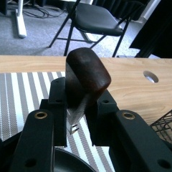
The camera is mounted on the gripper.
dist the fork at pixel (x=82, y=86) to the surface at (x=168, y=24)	156 cm
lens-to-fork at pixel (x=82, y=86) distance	6 cm
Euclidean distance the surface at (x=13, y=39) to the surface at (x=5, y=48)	15 cm
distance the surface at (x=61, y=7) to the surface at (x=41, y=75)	189 cm
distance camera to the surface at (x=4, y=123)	24 cm
